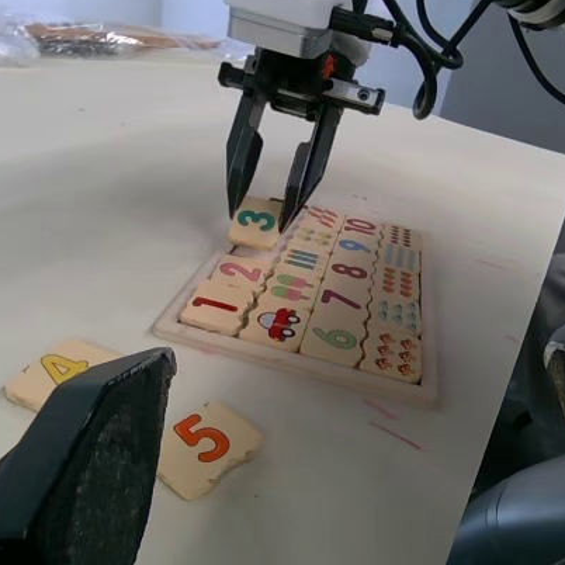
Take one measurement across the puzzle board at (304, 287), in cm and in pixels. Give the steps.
Physical span ≈ 12.5 cm
Edge pixels: (206, 261), (434, 322)
Span in pixels = √((434 - 206)² + (322 - 261)²) = 236 px
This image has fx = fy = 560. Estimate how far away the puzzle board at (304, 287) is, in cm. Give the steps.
Distance from the camera = focal length · physical span / span in pixels = 560 · 12.5 / 236 = 29.7 cm
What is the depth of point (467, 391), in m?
0.253
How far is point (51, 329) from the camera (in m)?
0.226
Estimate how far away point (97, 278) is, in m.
0.266
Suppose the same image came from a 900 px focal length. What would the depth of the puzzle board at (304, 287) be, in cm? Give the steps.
Distance from the camera = focal length · physical span / span in pixels = 900 · 12.5 / 236 = 47.7 cm
